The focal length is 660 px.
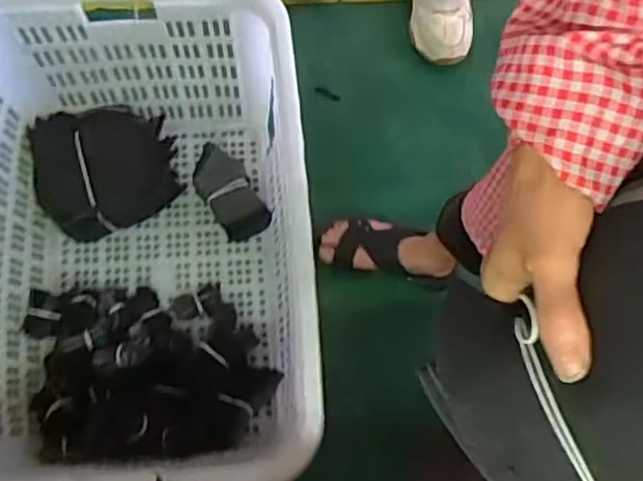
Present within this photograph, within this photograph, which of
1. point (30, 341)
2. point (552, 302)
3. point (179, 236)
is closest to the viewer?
point (552, 302)

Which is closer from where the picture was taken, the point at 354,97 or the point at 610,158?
the point at 610,158

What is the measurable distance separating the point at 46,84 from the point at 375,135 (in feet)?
1.80

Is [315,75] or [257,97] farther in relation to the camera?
[315,75]

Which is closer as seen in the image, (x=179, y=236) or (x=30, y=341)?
(x=30, y=341)

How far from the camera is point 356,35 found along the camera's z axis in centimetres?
122.3

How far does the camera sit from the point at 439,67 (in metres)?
1.21

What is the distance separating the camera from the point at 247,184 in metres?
1.13

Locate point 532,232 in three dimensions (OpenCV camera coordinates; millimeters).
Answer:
(103, -4, 320)

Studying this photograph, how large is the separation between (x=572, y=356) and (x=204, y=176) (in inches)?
34.55

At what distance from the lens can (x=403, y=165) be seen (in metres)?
1.16

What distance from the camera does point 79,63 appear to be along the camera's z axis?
100.1 cm

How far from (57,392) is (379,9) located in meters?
0.88

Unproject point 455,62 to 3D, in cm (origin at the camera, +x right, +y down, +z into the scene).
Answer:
(24.6, -32.6, 120.3)

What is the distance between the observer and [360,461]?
109.1 cm

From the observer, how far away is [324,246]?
3.499 feet

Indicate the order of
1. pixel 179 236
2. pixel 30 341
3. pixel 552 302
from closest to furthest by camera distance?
pixel 552 302
pixel 30 341
pixel 179 236

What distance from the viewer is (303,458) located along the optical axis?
2.380ft

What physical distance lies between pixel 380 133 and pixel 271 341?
1.367ft

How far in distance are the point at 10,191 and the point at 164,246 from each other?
0.824 feet

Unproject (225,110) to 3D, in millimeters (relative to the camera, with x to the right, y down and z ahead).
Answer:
(-168, -228, 1150)

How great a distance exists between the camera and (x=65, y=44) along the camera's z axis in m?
0.95

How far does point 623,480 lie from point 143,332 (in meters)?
0.87
